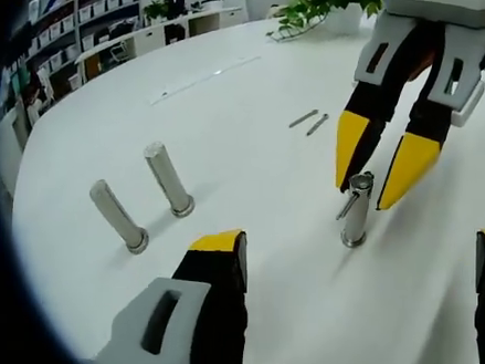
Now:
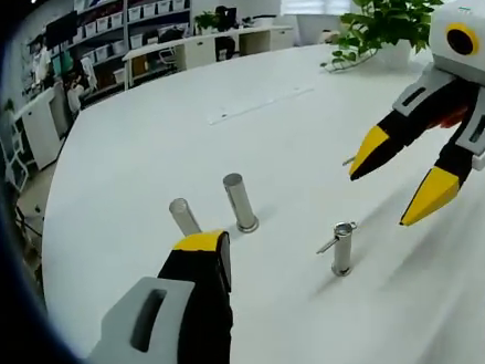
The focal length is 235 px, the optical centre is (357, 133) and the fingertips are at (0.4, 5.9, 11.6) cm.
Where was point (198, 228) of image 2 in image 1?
[123, 212]
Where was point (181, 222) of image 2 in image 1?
[102, 206]
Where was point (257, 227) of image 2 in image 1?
[193, 208]
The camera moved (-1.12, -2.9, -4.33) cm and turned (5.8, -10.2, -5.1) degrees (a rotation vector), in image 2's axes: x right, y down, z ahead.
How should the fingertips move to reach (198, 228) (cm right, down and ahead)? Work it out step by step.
In image 1: (123, 212)
Lens distortion: too large to triangulate
Depth ≈ 16.9 cm
Right of the camera ≈ -14.9 cm
Down from the camera ≈ 8.9 cm
Offset = (right, down, depth) − fingertips = (-14.9, 8.9, 16.9) − (0.4, 5.9, 11.6) = (-15.3, 3.0, 5.3) cm
Between the fingers? no
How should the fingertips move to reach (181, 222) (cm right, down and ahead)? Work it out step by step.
In image 1: (102, 206)
Lens distortion: too large to triangulate
Depth ≈ 14.9 cm
Right of the camera ≈ -15.2 cm
Down from the camera ≈ 7.7 cm
Offset = (right, down, depth) − fingertips = (-15.2, 7.7, 14.9) − (0.4, 5.9, 11.6) = (-15.6, 1.8, 3.3) cm
Between the fingers? no
